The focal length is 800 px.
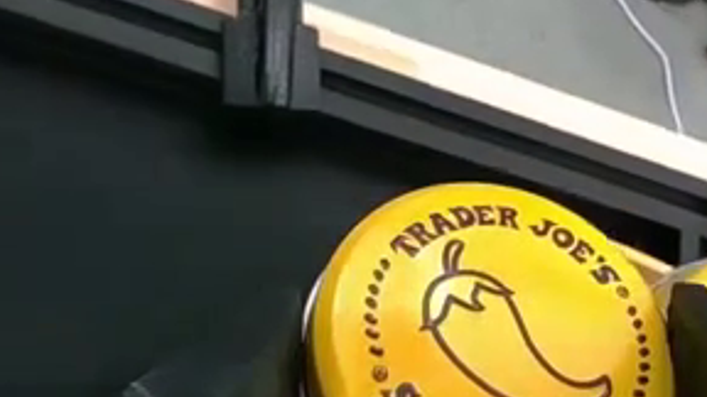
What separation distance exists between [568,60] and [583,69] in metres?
0.031

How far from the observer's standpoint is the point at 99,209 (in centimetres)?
21.1

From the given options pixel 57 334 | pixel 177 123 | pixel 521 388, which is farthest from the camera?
pixel 177 123

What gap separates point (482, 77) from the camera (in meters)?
0.259

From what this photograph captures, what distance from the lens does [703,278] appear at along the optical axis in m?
0.120

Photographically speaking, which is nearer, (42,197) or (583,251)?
(583,251)

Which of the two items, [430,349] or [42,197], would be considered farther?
[42,197]

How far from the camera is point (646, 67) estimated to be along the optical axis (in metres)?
1.383

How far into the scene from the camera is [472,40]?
51.28 inches

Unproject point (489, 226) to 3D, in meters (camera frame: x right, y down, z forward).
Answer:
(0.018, 0.004, 0.102)

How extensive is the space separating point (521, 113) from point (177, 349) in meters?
0.128

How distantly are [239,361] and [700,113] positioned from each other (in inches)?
57.39

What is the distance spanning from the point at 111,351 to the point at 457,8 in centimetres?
119.1

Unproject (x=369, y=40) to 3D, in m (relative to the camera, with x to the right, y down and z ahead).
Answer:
(0.006, -0.050, 0.252)

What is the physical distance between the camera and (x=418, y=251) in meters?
0.099

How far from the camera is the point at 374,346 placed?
9.2 centimetres

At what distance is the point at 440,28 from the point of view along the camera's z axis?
1291mm

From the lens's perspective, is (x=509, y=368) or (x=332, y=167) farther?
(x=332, y=167)

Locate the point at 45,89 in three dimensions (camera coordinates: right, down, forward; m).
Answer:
(-0.080, -0.029, 0.216)

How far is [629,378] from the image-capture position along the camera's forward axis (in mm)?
94

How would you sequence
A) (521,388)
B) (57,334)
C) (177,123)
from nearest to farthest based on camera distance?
(521,388) → (57,334) → (177,123)

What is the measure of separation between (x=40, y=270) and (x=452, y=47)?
3.744 ft

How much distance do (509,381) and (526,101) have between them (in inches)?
7.10
